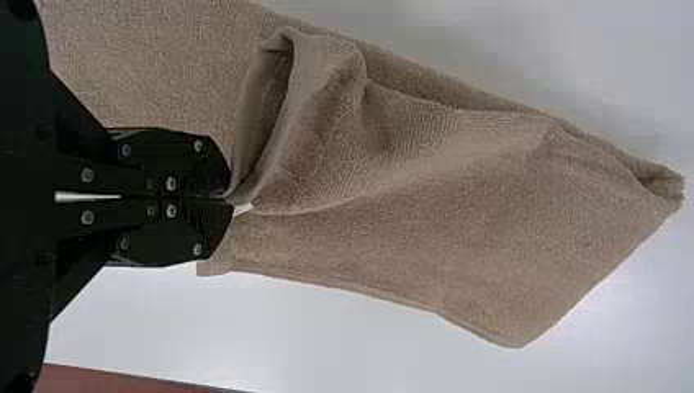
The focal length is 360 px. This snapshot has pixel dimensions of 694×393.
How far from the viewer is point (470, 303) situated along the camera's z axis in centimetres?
29.7

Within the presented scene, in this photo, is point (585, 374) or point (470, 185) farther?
point (585, 374)

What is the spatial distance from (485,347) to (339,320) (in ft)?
0.475

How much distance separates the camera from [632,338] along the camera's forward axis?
32.1 centimetres

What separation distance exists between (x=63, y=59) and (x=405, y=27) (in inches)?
9.21

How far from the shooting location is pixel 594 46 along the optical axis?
20.4cm

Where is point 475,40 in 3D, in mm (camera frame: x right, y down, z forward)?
(73, -91, 208)

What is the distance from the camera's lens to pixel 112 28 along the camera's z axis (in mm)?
232

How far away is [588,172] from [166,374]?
19.00 inches

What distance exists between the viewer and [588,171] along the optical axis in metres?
0.236

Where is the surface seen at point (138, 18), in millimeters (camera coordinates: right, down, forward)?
(-139, -115, 229)

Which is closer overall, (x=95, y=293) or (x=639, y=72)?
(x=639, y=72)

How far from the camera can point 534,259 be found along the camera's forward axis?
0.891 ft

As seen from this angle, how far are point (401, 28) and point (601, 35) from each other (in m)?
0.114

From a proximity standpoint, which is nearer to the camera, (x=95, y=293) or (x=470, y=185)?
(x=470, y=185)

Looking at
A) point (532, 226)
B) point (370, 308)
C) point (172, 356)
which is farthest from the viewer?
point (172, 356)

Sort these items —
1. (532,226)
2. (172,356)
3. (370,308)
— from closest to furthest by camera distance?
(532,226) < (370,308) < (172,356)

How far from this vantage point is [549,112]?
226 mm

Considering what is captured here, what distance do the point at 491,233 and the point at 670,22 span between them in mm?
161

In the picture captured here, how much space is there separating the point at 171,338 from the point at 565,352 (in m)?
0.406

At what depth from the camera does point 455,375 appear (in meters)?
0.373

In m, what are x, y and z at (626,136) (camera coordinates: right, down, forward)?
(0.179, -0.038, 0.230)

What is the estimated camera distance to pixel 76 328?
392 millimetres
